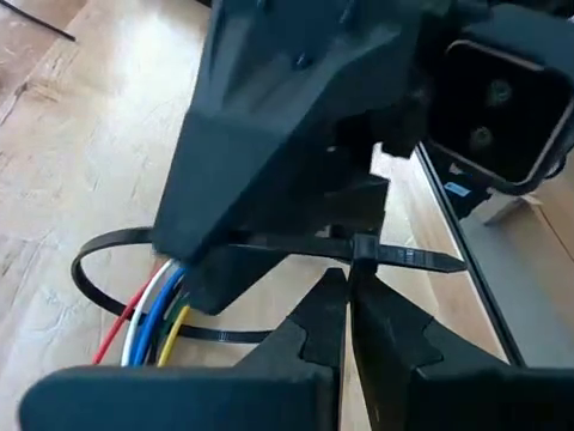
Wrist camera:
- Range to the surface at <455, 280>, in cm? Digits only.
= 28.5
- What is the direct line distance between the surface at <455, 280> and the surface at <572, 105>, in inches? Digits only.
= 7.9
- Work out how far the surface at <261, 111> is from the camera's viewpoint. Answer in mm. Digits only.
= 96
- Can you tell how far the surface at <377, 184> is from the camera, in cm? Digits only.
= 15.0
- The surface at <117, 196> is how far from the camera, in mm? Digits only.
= 188
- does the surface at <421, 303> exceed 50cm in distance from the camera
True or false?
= false
